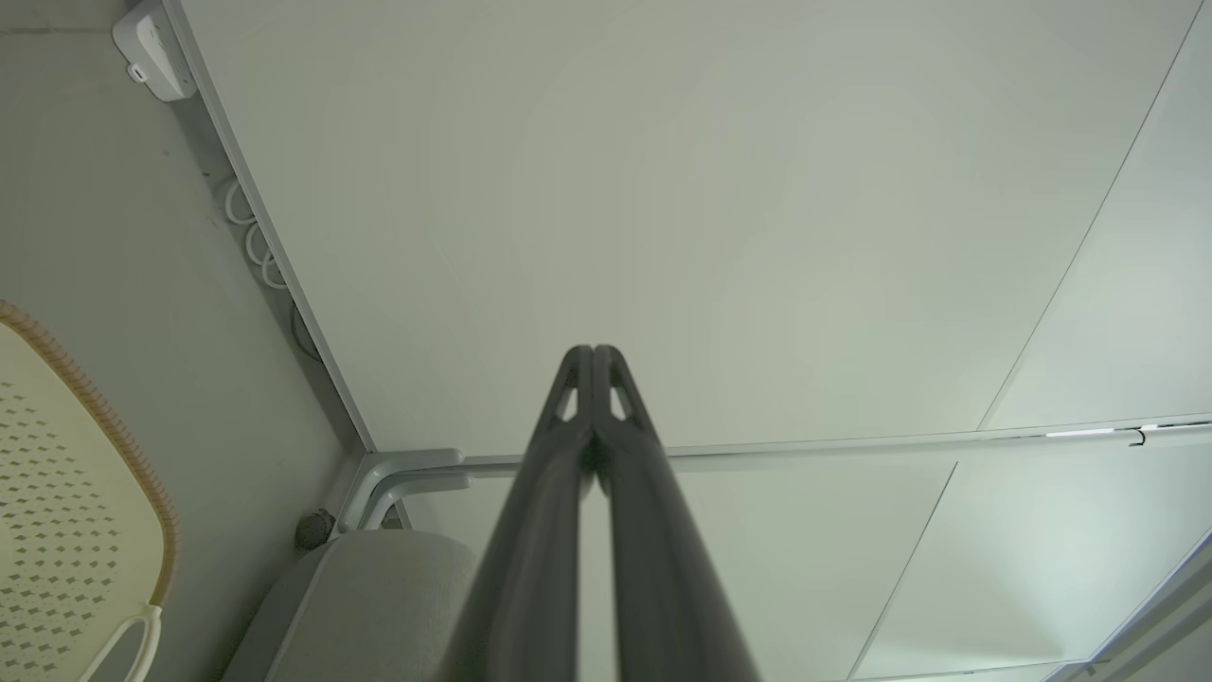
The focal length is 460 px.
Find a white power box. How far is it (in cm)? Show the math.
Location: (145, 36)
Endpoints: (129, 64), (179, 43)
Apparent size = √((179 − 129)² + (64 − 43)²) = 54 px
Actual size ≈ 5.9 cm
Depth = focal length × actual size / apparent size = 460 × 5.9 / 54 = 50.3 cm
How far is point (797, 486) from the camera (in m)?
0.938
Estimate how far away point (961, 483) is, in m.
0.923
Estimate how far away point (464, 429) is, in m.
0.861
